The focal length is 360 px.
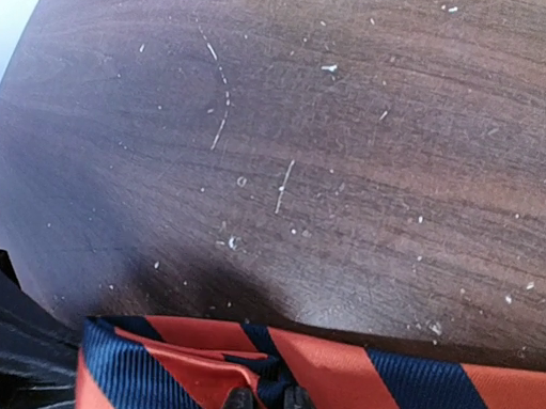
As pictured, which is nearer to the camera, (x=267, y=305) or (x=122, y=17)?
(x=267, y=305)

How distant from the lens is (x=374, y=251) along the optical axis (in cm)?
10.0

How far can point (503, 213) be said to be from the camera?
83 millimetres

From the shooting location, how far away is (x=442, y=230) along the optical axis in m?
0.091

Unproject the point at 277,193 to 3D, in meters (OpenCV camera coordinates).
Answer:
(0.001, -0.004, 0.120)

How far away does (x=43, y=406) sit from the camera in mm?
106

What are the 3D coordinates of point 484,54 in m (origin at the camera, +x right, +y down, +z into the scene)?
(0.064, -0.045, 0.091)

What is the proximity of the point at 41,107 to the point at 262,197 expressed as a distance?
0.246 meters

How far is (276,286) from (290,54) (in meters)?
0.084

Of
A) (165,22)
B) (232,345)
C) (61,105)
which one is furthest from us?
(61,105)

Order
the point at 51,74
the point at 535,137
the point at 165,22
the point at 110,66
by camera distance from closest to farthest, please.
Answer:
the point at 535,137 → the point at 165,22 → the point at 110,66 → the point at 51,74

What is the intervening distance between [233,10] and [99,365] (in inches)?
5.95

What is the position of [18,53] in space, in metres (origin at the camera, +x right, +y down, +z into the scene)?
(-0.321, -0.193, 0.355)

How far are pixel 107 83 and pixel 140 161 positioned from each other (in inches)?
2.91

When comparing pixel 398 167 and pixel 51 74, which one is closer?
pixel 398 167

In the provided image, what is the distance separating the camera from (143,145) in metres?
0.163

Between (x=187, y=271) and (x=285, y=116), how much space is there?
2.68 inches

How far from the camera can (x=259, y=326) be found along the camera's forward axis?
107 millimetres

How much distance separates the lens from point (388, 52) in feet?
0.355

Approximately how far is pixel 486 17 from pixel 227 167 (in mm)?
106

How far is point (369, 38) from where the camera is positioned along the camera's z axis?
0.369 ft

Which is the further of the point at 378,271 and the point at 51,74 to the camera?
the point at 51,74

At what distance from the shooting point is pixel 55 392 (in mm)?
109
